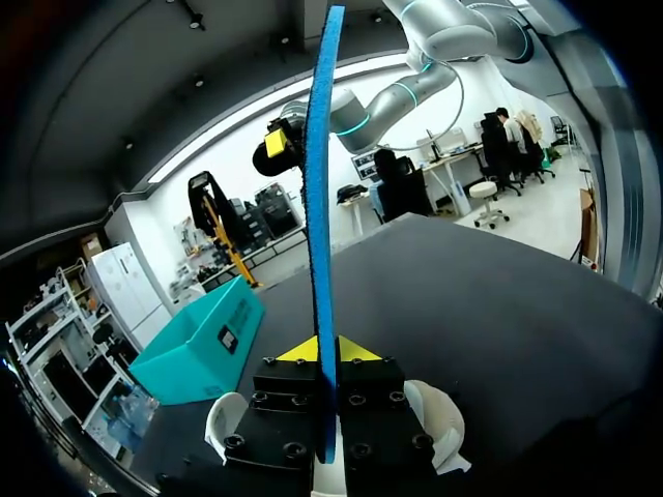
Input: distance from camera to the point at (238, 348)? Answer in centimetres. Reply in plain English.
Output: The point at (238, 348) sits 44 centimeters from the camera.
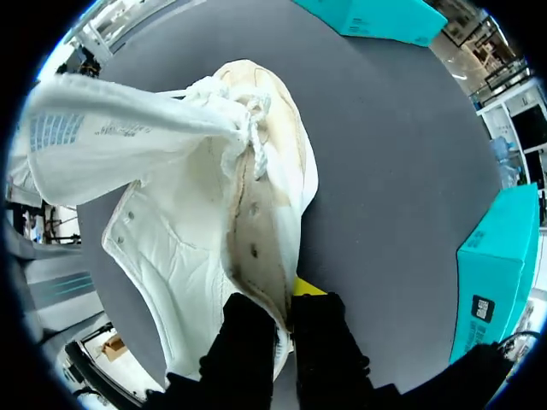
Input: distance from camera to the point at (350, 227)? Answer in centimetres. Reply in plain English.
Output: The point at (350, 227) sits 19 centimeters from the camera.
